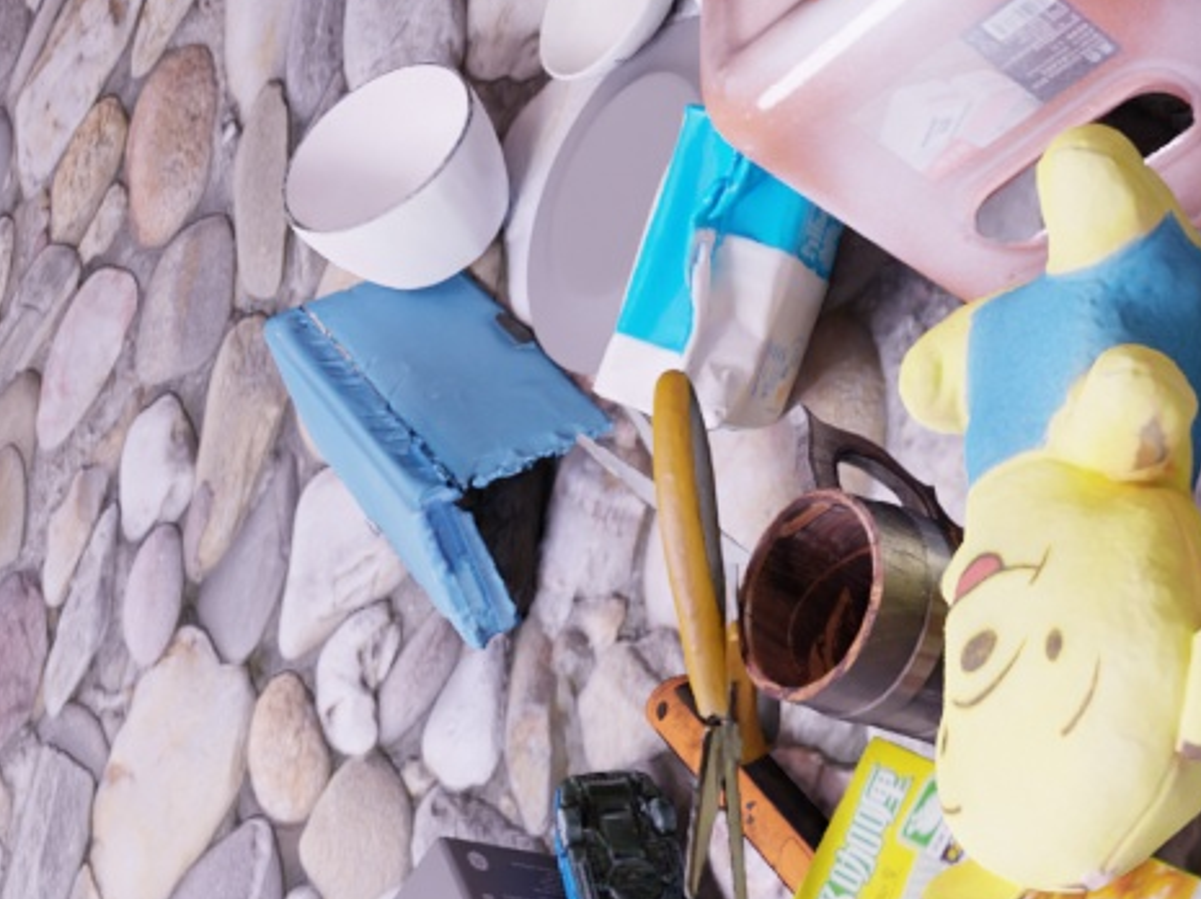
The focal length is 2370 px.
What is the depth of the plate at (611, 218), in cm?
111.4
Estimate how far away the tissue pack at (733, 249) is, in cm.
92.0
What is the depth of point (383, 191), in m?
1.179
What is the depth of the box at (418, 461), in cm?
118.2
